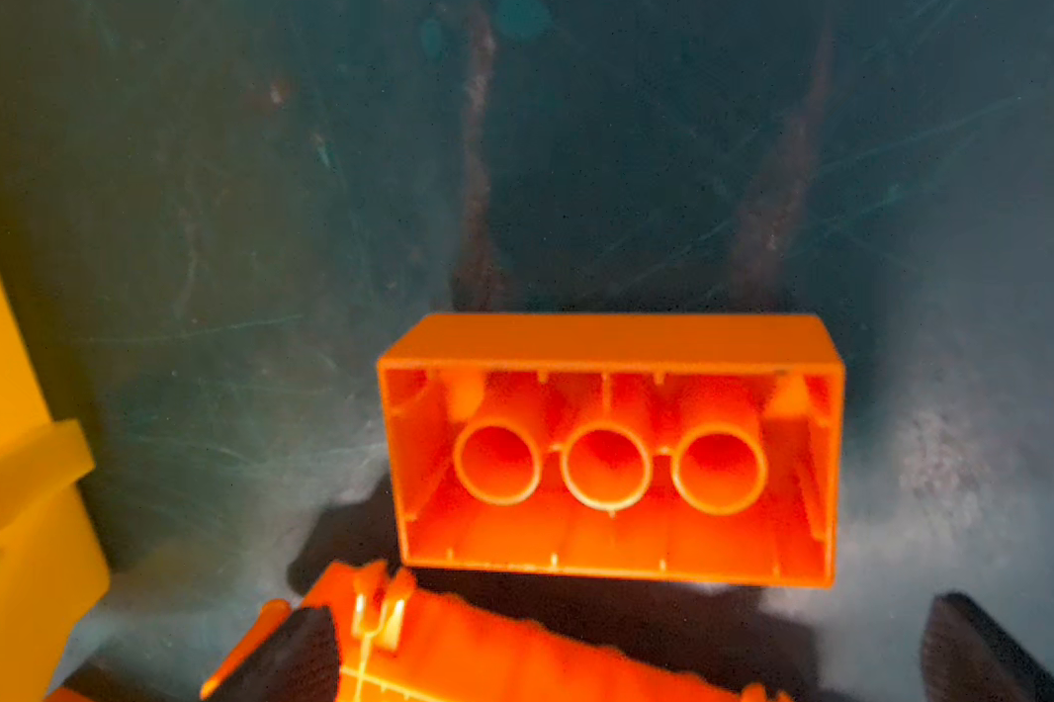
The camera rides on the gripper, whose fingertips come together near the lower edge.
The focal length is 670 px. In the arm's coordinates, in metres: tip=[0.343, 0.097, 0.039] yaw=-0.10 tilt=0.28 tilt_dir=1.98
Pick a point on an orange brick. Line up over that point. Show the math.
Orange brick: pixel (613, 452)
Where the gripper would land: (617, 524)
Error right in the picture ≈ 0.002 m
Error up in the picture ≈ 0.023 m
Picture right, in the arm's axes = (cos(yaw), sin(yaw)) = (cos(-0.10), sin(-0.10)) = (0.995, -0.100)
Picture up, in the arm's axes = (-sin(yaw), cos(yaw)) = (0.100, 0.995)
Move = error right × picture right + error up × picture up = 0.002 × (0.995, -0.100) + 0.023 × (0.100, 0.995) = (0.004, 0.023) m
New position = tip + move = (0.343, 0.097) + (0.004, 0.023) = (0.347, 0.120) m
Length of the move = √(0.004² + 0.023²) = 0.023 m
Lined up before the move (within 0.02 m)? 0.023 ≥ 0.02, so no
